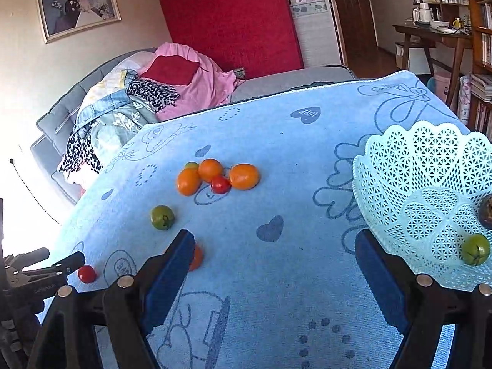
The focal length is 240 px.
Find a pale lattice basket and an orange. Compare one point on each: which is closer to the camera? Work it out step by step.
Pale lattice basket: at (421, 181), depth ≈ 23.7 cm
Orange: at (244, 176), depth ≈ 31.4 cm
Comparison: 23.7 < 31.4
Closer: pale lattice basket
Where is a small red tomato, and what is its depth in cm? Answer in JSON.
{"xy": [220, 186], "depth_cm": 32.6}
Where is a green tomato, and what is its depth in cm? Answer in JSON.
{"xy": [163, 217], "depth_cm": 28.7}
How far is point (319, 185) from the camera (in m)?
0.295
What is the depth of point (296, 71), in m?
2.180
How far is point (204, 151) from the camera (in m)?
0.444
